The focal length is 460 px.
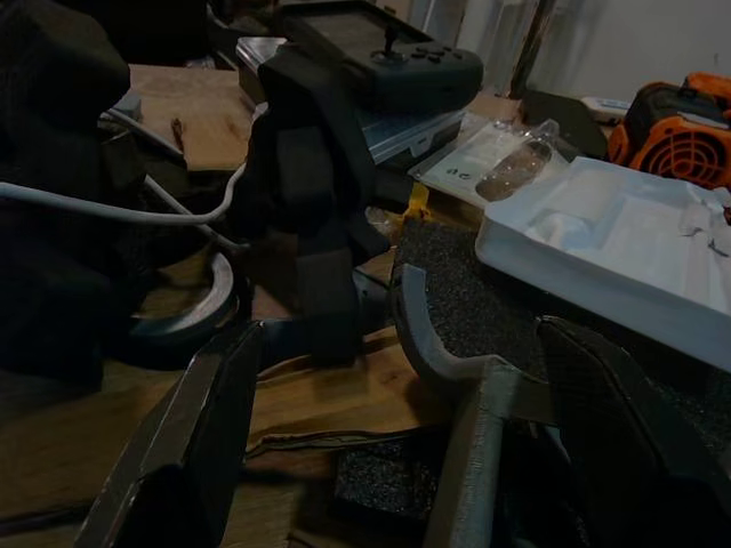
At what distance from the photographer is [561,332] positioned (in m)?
0.097

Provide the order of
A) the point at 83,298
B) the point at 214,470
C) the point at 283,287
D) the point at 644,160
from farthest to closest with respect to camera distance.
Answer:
the point at 644,160 > the point at 283,287 > the point at 83,298 > the point at 214,470

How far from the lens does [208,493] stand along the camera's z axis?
70 mm

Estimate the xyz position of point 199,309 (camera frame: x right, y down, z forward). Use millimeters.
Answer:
(-75, 19, 209)

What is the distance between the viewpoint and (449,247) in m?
0.221

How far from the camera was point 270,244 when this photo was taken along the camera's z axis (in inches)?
10.32

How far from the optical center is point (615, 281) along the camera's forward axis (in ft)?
0.597

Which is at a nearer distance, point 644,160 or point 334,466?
point 334,466

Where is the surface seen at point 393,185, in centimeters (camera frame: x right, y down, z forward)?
(1.3, -4.1, 23.3)

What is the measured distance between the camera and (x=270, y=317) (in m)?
0.213

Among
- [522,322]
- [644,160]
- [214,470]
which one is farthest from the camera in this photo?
[644,160]

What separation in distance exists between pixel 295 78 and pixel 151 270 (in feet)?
0.361

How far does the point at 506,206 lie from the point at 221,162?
0.186m

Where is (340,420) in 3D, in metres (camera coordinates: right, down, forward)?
(-0.008, 0.049, 0.149)

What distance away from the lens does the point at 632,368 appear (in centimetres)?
8.0

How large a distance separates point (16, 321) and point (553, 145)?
1.306 ft

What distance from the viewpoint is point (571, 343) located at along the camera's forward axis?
91 millimetres

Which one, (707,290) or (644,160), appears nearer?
(707,290)

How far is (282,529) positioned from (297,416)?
0.106ft

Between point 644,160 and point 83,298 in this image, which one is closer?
point 83,298

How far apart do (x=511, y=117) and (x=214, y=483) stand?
0.506m

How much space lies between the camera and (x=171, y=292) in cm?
22.4

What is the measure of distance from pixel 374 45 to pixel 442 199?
0.400ft
